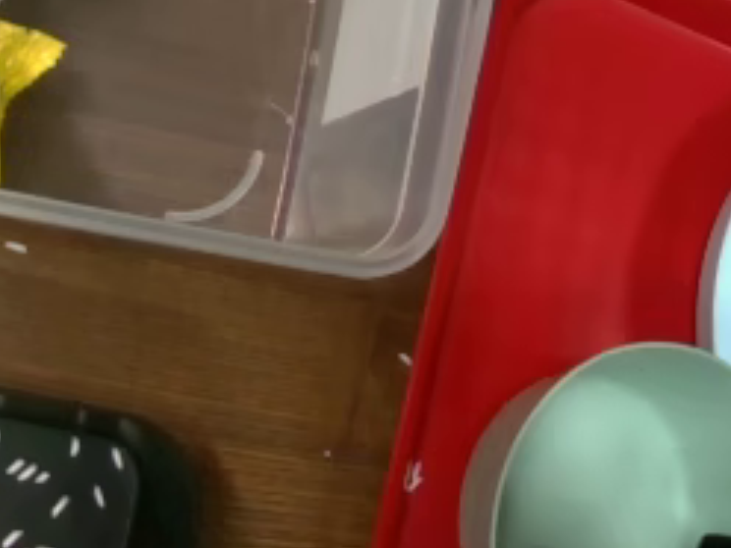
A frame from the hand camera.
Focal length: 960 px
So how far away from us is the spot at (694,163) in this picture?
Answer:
374 mm
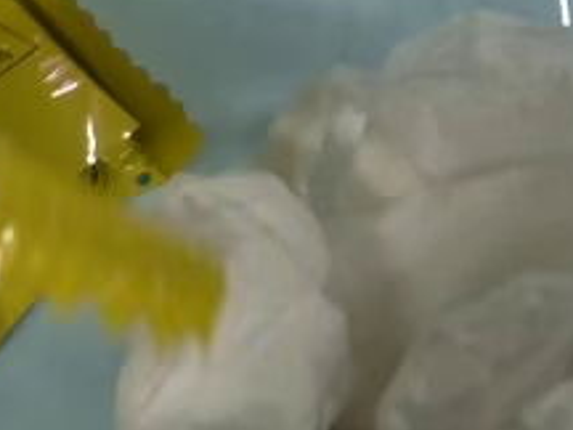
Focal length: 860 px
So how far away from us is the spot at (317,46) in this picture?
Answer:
121 mm
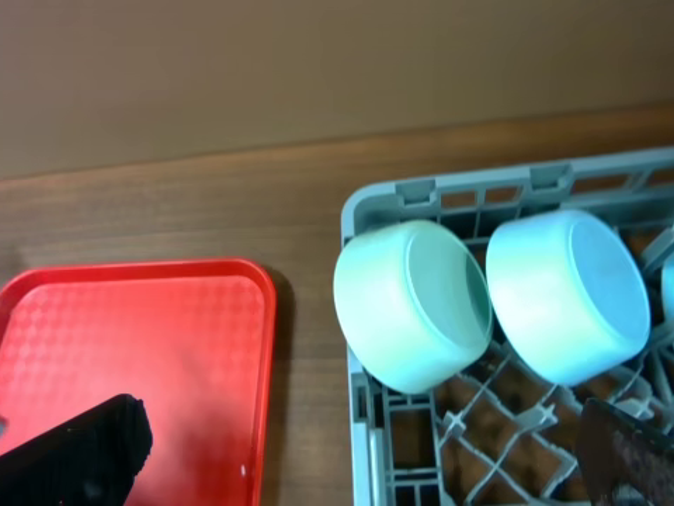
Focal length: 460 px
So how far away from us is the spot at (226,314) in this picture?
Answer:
424 mm
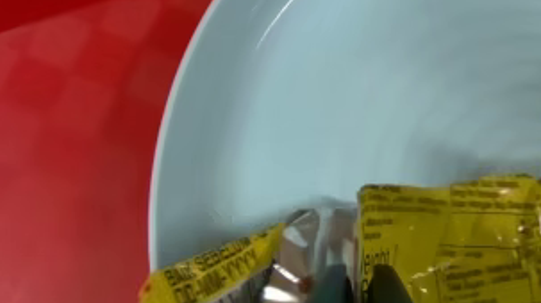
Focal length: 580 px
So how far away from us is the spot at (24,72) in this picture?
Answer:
147 mm
